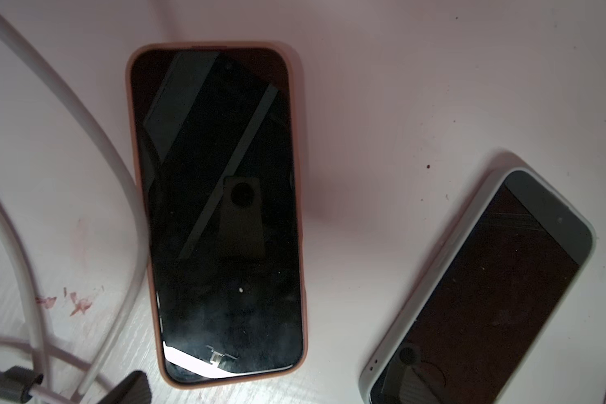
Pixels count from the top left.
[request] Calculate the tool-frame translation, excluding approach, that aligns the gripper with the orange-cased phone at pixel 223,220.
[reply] 2.5 cm left and 3.1 cm up
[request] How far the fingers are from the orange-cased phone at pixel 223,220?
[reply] 6.8 cm
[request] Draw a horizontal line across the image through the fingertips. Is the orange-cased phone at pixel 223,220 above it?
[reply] yes
